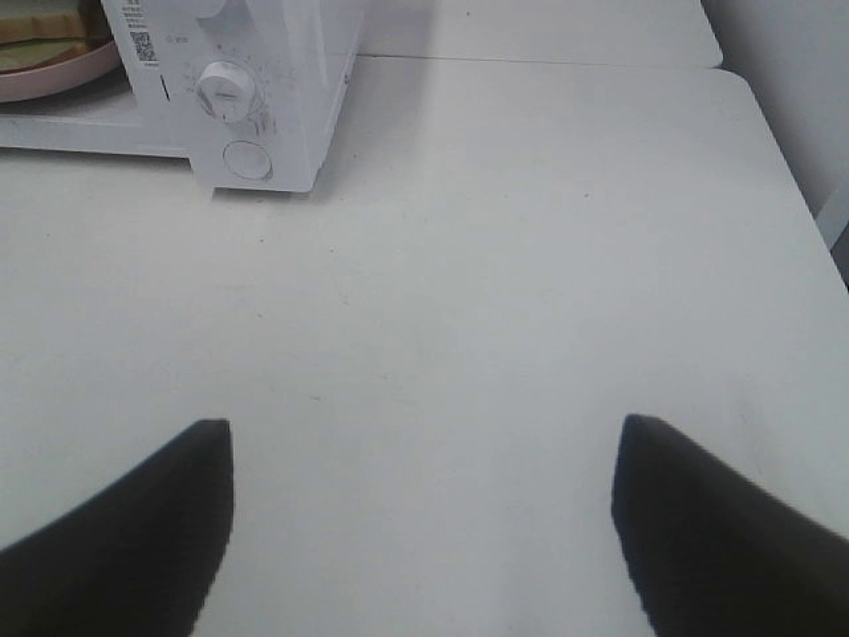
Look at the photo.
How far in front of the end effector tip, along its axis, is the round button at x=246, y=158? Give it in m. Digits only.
0.411

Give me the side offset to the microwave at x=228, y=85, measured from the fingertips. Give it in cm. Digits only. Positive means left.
12.2

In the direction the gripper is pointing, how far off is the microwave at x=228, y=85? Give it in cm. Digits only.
36.4

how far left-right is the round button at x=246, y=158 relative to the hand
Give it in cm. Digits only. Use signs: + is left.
12.7

